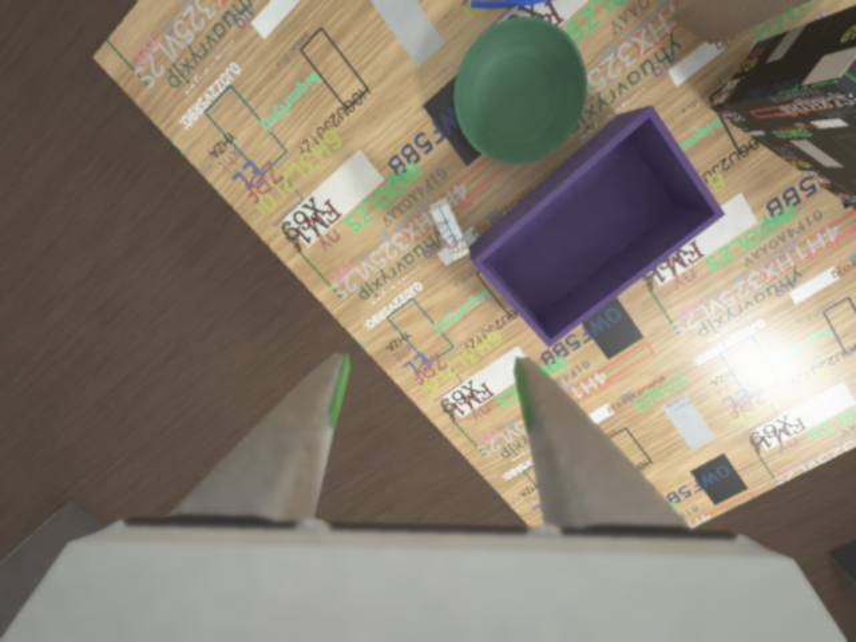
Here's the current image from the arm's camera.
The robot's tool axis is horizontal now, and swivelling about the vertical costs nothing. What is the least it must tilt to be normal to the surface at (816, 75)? about 0°
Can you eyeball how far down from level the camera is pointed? about 69°
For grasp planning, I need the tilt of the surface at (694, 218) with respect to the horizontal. about 90°
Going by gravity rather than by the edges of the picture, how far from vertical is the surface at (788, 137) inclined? about 0°
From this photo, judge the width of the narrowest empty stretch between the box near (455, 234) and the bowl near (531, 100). about 5.7 cm
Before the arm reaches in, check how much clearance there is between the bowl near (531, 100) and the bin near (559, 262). about 2.0 cm
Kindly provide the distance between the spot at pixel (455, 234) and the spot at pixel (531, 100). about 16.5 cm
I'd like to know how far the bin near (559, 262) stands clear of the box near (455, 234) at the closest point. about 0.8 cm
